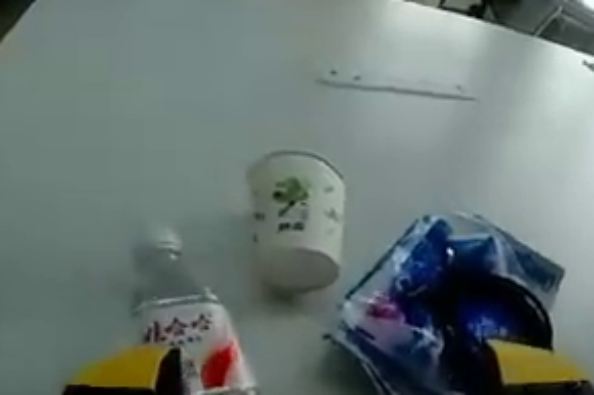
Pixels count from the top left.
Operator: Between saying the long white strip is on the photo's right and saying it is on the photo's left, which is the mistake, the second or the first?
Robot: the second
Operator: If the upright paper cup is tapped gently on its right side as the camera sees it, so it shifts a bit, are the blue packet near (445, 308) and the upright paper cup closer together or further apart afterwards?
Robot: further apart
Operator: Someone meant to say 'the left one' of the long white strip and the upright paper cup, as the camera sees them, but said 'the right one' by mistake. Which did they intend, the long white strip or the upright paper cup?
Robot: the upright paper cup
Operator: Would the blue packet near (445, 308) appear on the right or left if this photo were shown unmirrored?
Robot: right
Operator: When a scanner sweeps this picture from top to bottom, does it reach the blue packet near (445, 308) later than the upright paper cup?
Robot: yes
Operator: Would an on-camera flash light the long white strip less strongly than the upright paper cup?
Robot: yes
